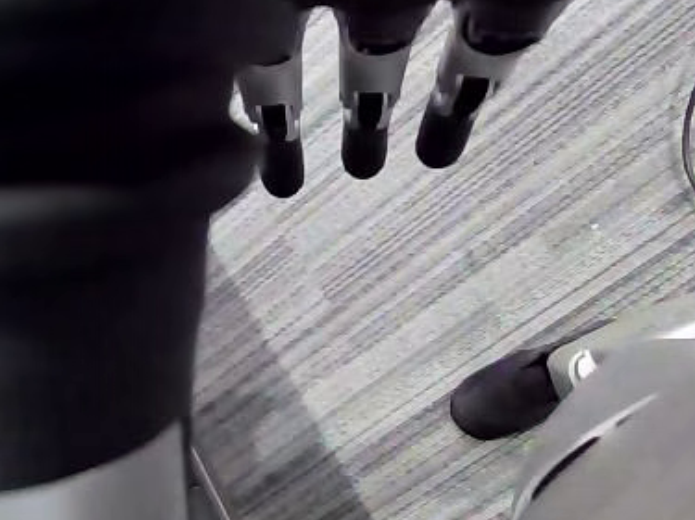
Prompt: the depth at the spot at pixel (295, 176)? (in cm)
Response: 18.6 centimetres

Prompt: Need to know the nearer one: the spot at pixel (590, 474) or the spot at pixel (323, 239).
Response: the spot at pixel (590, 474)

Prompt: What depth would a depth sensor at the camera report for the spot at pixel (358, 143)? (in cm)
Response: 17.9 centimetres

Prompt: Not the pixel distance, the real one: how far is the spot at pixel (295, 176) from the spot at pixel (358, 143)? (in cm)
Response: 2.3 centimetres

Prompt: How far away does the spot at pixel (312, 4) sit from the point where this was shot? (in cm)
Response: 7.8 centimetres

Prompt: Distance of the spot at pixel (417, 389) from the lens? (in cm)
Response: 65.7 centimetres

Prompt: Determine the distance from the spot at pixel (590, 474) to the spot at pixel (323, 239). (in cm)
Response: 59.0 centimetres

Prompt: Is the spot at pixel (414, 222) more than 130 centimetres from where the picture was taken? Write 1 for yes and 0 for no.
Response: 0

